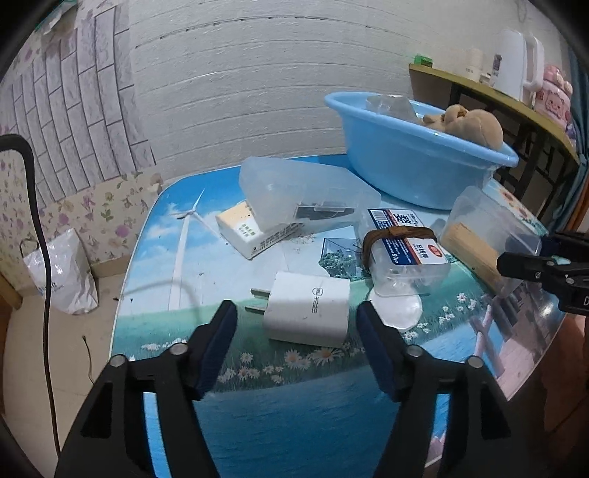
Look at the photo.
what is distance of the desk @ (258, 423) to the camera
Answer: about 93 mm
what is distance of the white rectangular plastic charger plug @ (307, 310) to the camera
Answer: about 116 mm
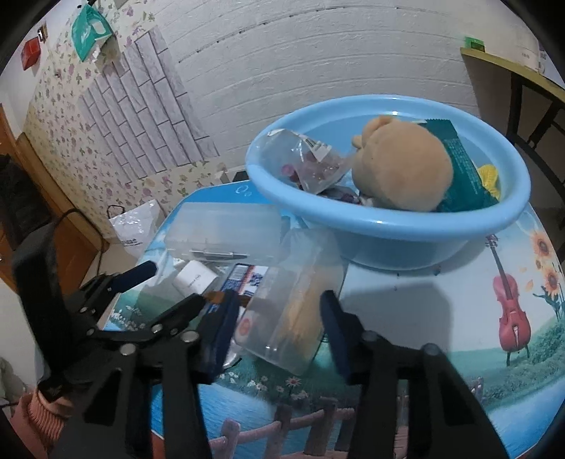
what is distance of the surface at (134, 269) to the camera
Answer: about 189 mm
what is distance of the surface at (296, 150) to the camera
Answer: about 142 mm
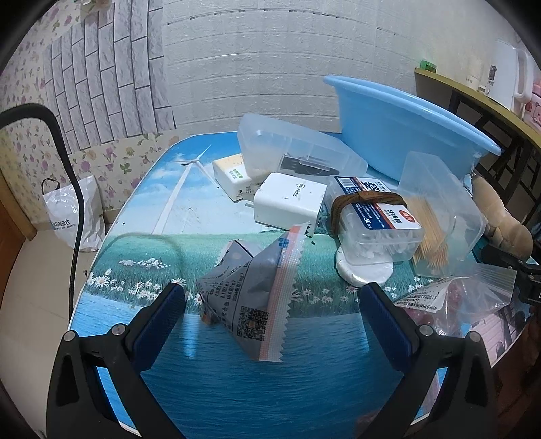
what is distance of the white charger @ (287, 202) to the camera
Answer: about 134 mm
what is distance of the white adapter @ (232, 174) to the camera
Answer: about 163 mm
